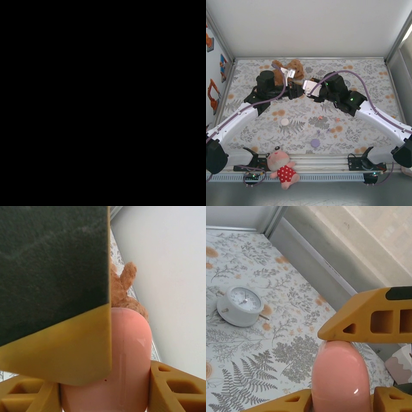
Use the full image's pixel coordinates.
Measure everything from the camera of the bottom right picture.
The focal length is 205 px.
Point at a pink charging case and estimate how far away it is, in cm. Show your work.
Position in the image: (341, 374)
Edge pixels: (312, 395), (369, 392)
Size in the image = sqrt((369 - 312)**2 + (395 - 392)**2) = 57 px
Physical size ~ 2.0 cm
Distance = focal length * physical size / size in the image = 205 * 2.0 / 57 = 7.2 cm
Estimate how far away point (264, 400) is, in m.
0.374
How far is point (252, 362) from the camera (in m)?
0.406
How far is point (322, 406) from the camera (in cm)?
6.7
